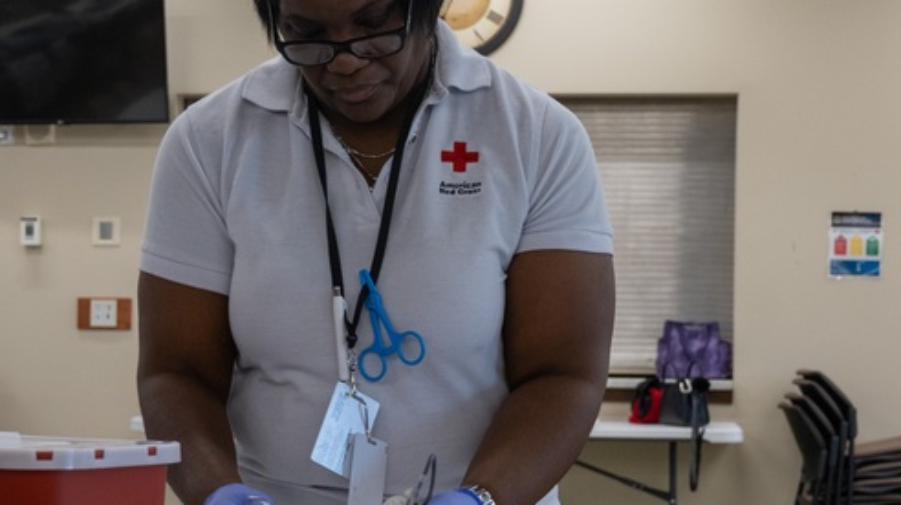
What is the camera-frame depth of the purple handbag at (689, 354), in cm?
622.3
